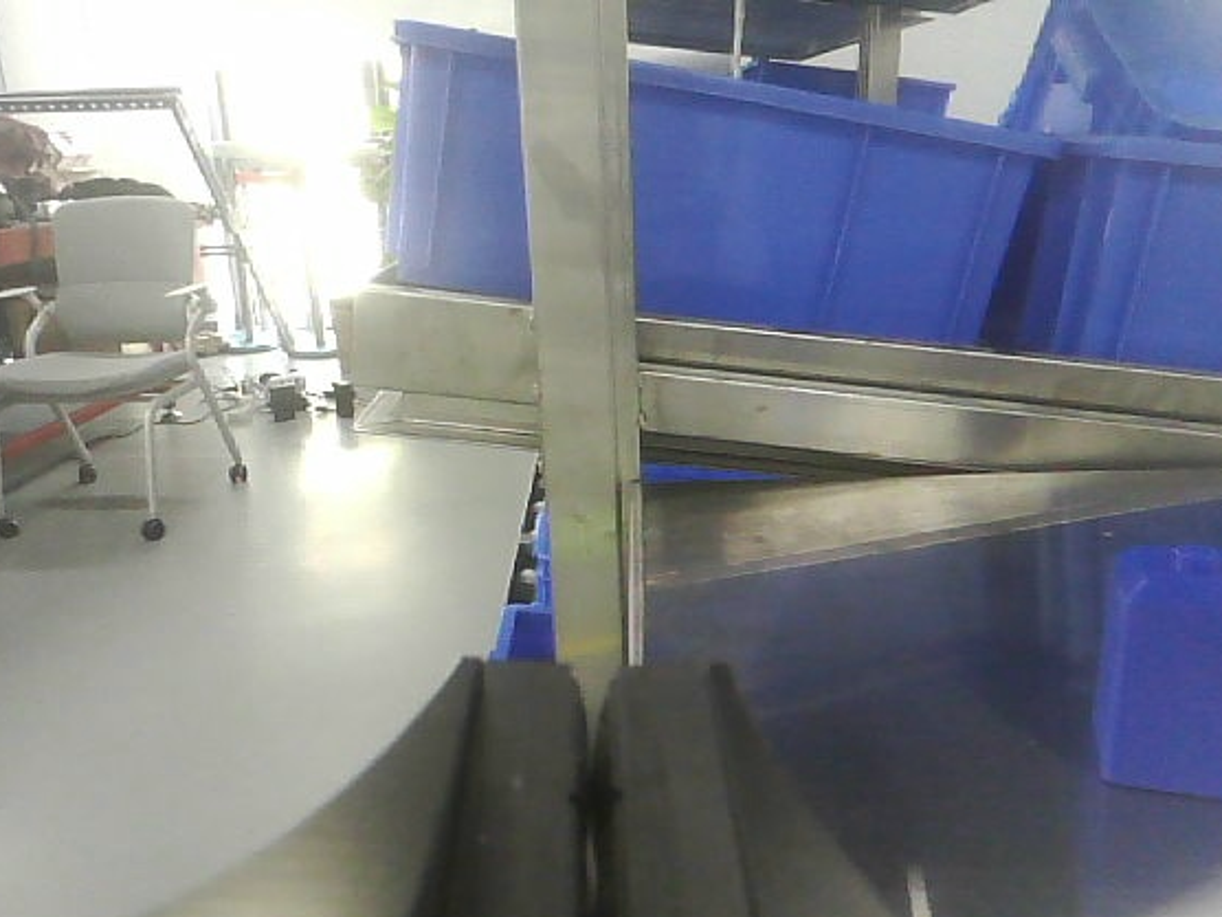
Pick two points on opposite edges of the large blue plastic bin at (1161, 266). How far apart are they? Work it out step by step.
Actual span ~ 14.7 cm
Edge pixels: (1152, 363), (1174, 142)
Span in pixels = sqrt((1174 - 1152)**2 + (363 - 142)**2) = 222 px
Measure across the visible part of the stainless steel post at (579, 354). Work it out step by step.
Actual span ~ 5.9 cm
Edge pixels: (540, 356), (634, 353)
Span in pixels = sqrt((634 - 540)**2 + (356 - 353)**2) = 94 px
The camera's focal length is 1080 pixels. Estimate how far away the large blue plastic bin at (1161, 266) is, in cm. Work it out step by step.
Depth = focal length * actual span / span in pixels = 1080 * 14.7 / 222 = 71.5 cm
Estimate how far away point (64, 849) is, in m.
1.52
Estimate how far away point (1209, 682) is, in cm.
34.7
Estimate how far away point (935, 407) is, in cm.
70.5
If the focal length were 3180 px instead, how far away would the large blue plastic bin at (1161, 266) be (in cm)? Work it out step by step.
Depth = focal length * actual span / span in pixels = 3180 * 14.7 / 222 = 210.6 cm
